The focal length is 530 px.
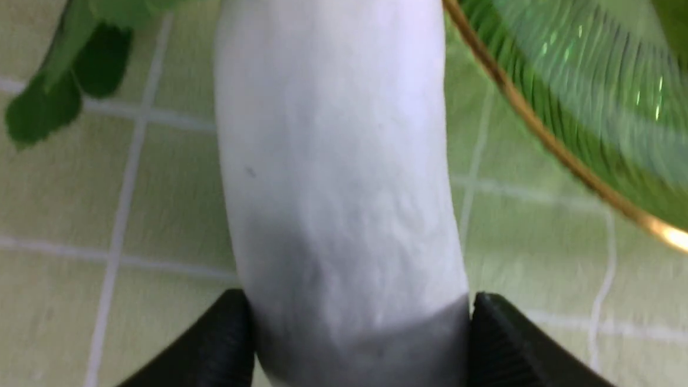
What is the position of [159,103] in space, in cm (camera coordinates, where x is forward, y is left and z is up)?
(14.0, 4.8, 2.4)

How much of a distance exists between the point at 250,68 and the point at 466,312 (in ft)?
0.205

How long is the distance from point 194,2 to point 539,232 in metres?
0.118

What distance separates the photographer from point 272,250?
9.7 cm

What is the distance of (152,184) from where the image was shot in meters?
0.140

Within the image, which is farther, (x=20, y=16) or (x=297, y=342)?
(x=20, y=16)

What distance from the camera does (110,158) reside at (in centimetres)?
13.8

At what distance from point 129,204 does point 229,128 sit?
5.3cm

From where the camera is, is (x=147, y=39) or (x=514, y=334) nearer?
(x=514, y=334)

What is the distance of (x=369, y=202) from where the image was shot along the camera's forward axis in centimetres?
9.4

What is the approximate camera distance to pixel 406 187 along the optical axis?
95 mm

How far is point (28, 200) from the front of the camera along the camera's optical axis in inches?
5.28

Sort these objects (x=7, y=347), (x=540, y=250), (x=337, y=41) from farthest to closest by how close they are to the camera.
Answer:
(x=540, y=250), (x=7, y=347), (x=337, y=41)

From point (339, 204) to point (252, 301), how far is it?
0.028 meters

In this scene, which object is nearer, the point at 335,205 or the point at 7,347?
the point at 335,205

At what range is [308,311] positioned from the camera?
9.5cm

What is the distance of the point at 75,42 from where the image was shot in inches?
5.39

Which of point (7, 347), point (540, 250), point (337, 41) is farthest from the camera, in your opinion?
point (540, 250)

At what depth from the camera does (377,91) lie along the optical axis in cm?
9.3

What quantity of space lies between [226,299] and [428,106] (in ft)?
0.186

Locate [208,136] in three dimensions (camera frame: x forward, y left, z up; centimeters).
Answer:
(14.3, 3.6, 1.5)

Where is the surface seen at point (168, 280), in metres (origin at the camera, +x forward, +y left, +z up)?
(0.140, 0.046, -0.023)

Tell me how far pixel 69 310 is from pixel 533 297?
12.9 centimetres
